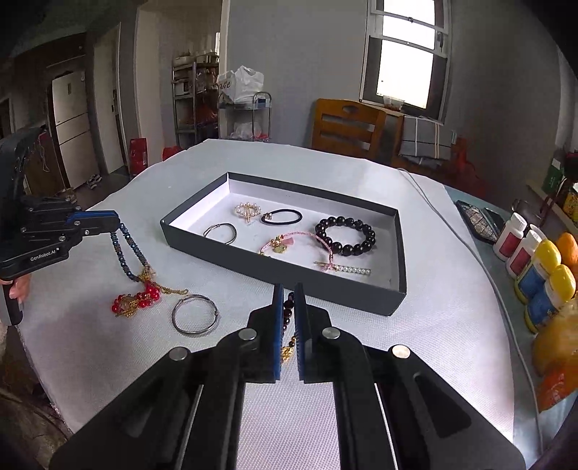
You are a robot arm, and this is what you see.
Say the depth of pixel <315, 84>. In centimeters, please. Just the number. 109.7
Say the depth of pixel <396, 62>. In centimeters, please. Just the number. 91.6
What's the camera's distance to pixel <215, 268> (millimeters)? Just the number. 254
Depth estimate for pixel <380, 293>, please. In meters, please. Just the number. 0.193
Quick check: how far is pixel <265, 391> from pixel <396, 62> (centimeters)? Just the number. 158.1
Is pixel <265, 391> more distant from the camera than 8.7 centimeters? yep
